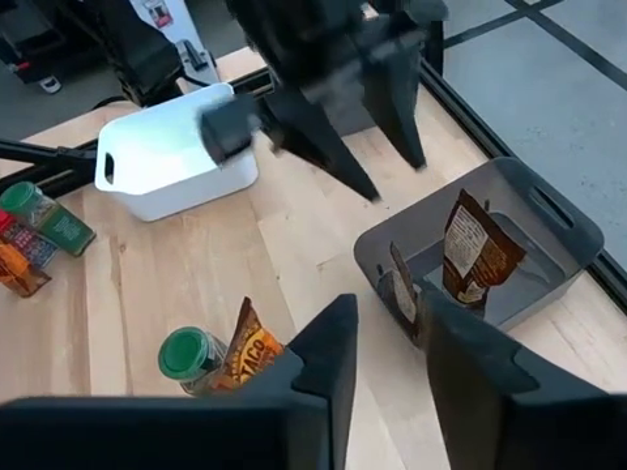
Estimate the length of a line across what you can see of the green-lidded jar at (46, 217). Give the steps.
True size ≈ 4.1 cm
Edges: (38, 230), (57, 202)
Apparent size = √((57 − 38)² + (230 − 202)²) = 34 px
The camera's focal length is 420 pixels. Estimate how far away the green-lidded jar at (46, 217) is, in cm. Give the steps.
Distance = focal length × true size ÷ apparent size = 420 × 4.1 ÷ 34 = 50.6 cm
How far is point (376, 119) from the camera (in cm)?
30.1
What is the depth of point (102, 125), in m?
0.73
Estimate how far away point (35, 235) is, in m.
0.55
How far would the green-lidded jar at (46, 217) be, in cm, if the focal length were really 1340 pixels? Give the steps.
Distance = focal length × true size ÷ apparent size = 1340 × 4.1 ÷ 34 = 161.6 cm
